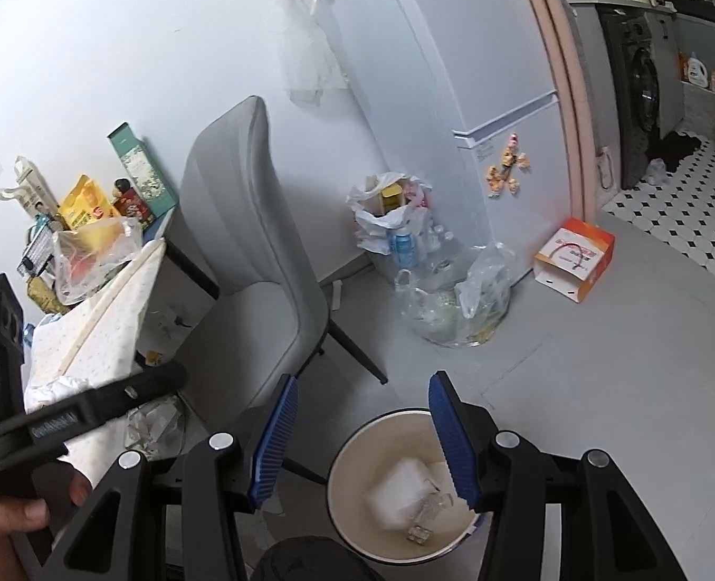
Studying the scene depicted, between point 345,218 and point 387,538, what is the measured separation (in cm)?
110.9

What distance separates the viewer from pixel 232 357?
714mm

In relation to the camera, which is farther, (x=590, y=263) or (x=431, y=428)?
(x=590, y=263)

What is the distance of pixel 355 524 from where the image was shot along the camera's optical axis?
0.409 meters

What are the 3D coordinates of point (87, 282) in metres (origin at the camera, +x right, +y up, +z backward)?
(-0.549, 0.019, -0.489)

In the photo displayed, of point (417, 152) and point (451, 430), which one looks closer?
point (451, 430)

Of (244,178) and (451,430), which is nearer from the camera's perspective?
(451,430)

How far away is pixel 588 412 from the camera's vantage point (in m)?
0.646

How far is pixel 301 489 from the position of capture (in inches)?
33.06

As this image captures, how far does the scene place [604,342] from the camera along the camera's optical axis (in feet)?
2.440

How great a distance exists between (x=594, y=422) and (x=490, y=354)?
0.386 m

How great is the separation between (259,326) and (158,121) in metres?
0.789

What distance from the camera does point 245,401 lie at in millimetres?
598

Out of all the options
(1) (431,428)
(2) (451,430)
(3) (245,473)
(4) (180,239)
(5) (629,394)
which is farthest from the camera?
(4) (180,239)

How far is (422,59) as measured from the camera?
606 millimetres

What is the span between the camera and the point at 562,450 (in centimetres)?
61.9

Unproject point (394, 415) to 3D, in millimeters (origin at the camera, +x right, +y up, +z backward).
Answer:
(56, -189, -464)

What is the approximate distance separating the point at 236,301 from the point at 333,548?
0.714 meters

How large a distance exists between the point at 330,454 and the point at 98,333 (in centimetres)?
73.2

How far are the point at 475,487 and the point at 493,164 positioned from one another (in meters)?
0.849

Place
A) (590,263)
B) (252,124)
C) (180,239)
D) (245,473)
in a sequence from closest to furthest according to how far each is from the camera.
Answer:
(245,473), (252,124), (590,263), (180,239)

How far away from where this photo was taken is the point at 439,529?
46.7cm

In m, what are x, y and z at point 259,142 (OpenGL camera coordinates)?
(-0.177, 0.267, -0.522)
